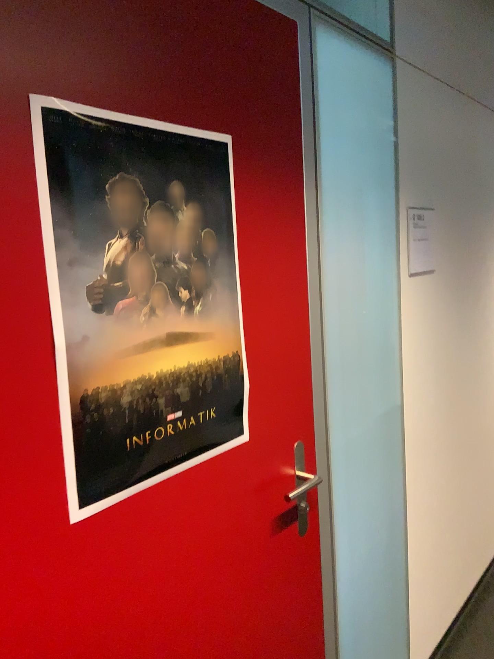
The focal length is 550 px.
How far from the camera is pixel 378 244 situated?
1.64 metres

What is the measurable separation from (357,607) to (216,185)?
1.29 m

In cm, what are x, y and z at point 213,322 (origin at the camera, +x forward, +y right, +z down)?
(105, -6, 0)

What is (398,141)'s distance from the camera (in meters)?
1.71

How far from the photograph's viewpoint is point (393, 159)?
1698mm

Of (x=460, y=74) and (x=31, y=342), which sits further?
(x=460, y=74)

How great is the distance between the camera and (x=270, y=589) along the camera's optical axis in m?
1.25

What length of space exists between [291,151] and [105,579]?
0.95 m

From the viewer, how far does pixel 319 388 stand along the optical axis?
1.39 metres

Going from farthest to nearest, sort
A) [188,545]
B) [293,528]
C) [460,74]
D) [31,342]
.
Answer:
[460,74] > [293,528] > [188,545] > [31,342]

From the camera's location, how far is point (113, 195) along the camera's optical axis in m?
0.86

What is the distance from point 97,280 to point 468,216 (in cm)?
176

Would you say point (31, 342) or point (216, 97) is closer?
point (31, 342)

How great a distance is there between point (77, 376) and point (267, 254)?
0.53 m

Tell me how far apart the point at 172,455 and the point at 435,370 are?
1.43 metres

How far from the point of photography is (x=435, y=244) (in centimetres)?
207

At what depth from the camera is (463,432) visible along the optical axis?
2.22m

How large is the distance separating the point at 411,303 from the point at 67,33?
4.38ft

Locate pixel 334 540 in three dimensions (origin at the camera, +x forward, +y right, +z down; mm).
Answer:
(1459, 235, 579)

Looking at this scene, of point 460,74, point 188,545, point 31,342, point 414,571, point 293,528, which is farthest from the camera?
point 460,74

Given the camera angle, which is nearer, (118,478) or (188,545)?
(118,478)

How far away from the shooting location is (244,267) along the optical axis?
1.14 m

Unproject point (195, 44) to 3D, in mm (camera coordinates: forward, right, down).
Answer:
(1006, -92, -510)
